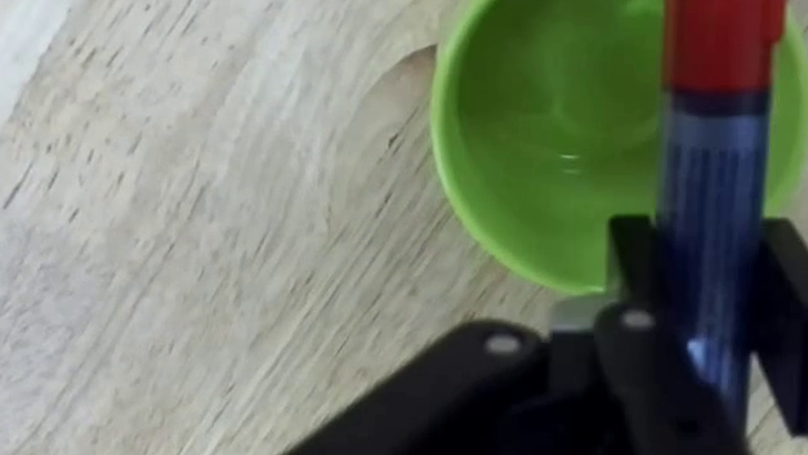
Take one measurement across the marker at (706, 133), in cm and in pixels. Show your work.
Actual size ≈ 1.6 cm
Edge pixels: (665, 131), (766, 138)
Size in pixels = √((766 - 665)² + (138 - 131)²) = 101 px
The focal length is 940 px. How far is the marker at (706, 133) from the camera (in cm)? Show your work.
Distance = focal length · actual size / size in pixels = 940 · 1.6 / 101 = 14.9 cm
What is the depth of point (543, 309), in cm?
32.9
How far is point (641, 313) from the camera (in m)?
0.129
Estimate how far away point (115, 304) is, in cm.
31.6
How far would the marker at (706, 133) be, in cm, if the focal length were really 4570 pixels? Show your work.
Distance = focal length · actual size / size in pixels = 4570 · 1.6 / 101 = 72.4 cm
